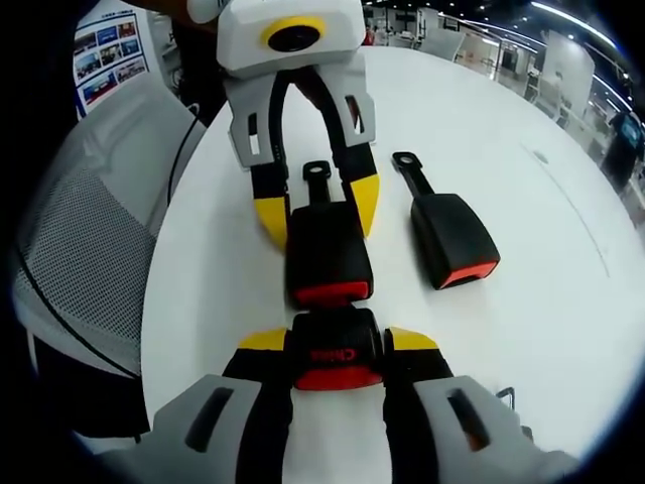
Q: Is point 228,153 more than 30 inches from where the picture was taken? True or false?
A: False.
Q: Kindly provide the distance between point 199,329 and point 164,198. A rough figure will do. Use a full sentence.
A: Taking depth into account, point 199,329 and point 164,198 are 10 inches apart.
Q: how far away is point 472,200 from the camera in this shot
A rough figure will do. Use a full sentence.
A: Seen from the camera, point 472,200 lies at a depth of 7 inches.
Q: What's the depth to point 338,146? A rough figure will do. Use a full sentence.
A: From the viewpoint of this photo, point 338,146 is 5 inches away.
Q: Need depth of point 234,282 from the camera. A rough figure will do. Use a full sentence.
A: The picture puts point 234,282 at a depth of 6 inches.
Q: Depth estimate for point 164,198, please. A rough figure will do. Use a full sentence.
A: The depth of point 164,198 is 10 inches.
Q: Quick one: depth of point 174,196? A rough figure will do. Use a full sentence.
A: Measured from the camera, point 174,196 is 9 inches away.
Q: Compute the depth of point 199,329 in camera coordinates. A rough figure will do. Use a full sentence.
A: The z-distance from the camera to point 199,329 is 5 inches.
